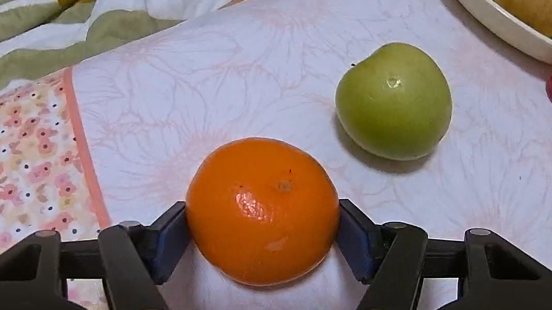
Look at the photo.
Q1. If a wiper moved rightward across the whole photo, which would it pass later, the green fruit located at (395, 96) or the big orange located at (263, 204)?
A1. the green fruit

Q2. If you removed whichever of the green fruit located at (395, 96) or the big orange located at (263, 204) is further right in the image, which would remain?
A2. the big orange

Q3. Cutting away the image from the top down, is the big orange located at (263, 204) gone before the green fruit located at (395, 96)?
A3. no

